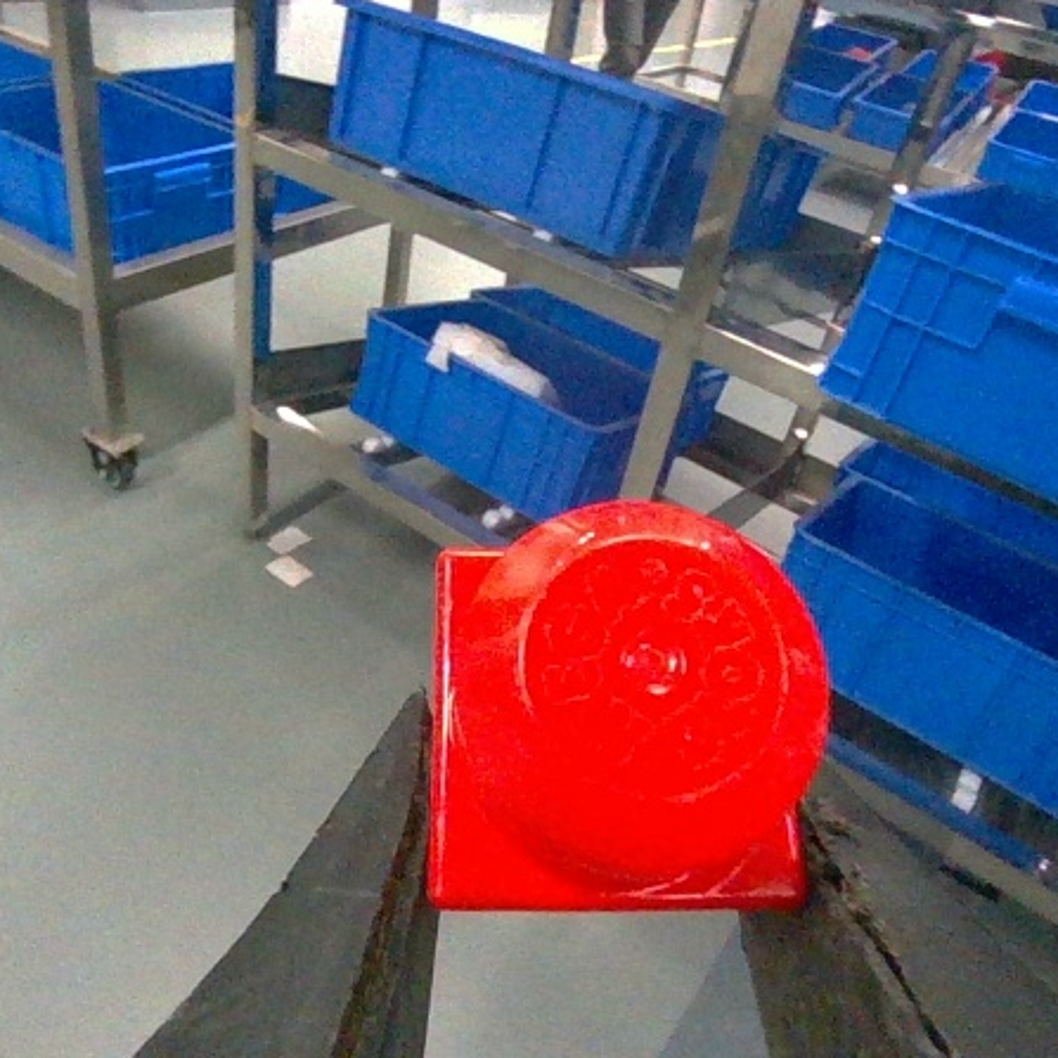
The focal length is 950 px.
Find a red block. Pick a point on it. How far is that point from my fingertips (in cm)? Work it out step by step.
Where the fingertips would meet: at (580, 726), depth ≈ 10.1 cm
Red block: at (630, 704), depth ≈ 7.1 cm
Ahead = object depth - fingertip depth = 7.1 - 10.1 = -3.0 cm
Right of the fingertips ≈ 0.1 cm
Down from the fingertips ≈ -0.8 cm
Straight-line distance = sqrt(ahead^2 + right^2 + down^2) = sqrt((-3.0)^2 + 0.1^2 + (-0.8)^2) = 3.1 cm
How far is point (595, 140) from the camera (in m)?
1.012
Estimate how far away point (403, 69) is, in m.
1.128
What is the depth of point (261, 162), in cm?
123.0
